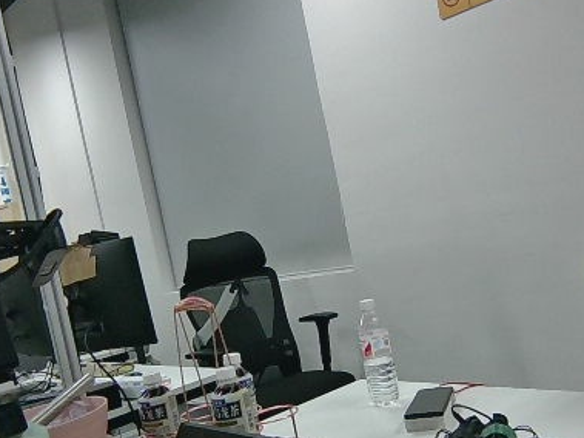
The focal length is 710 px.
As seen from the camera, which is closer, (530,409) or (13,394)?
(13,394)

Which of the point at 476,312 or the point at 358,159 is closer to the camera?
the point at 476,312

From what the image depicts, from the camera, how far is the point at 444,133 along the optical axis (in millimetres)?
2954

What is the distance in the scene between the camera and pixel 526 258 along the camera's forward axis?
2731 millimetres

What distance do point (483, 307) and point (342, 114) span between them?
3.675 ft

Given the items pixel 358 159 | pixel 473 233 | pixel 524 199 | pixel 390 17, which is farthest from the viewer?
pixel 358 159

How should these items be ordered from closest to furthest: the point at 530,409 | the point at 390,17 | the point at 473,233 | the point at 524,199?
1. the point at 530,409
2. the point at 524,199
3. the point at 473,233
4. the point at 390,17

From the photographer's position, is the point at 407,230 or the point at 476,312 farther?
the point at 407,230

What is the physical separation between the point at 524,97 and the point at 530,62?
5.03 inches

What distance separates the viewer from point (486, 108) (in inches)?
109.99

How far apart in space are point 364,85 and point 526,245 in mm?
1053

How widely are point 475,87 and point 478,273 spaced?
750 mm

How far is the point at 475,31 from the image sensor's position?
279.3cm

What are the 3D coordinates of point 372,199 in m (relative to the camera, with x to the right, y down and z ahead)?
(0.373, -0.089, 3.309)

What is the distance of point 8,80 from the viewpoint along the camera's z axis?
132.8 centimetres

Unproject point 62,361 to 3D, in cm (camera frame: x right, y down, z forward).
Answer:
(-42.1, 26.3, 131.6)

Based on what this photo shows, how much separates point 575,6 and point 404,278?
133.1 centimetres

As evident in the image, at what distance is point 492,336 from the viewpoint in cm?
289.1

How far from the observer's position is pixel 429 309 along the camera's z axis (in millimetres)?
3132

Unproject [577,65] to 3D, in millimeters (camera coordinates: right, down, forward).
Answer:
(999, -537, 2496)

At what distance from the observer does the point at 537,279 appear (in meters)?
2.706

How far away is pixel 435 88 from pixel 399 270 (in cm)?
82.3

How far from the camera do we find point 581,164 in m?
2.523
